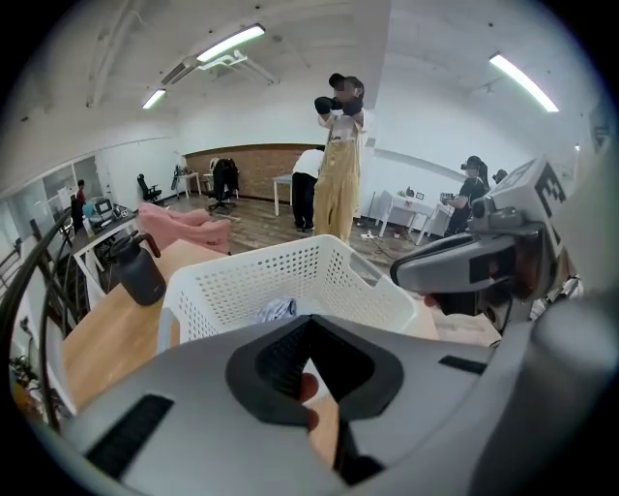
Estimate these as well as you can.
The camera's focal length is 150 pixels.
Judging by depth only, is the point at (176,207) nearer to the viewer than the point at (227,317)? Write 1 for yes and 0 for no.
0
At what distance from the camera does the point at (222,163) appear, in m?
approx. 2.24m
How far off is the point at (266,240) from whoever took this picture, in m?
approx. 2.08m
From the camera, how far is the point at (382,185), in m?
approx. 2.59m
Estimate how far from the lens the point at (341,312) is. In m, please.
approx. 0.35m
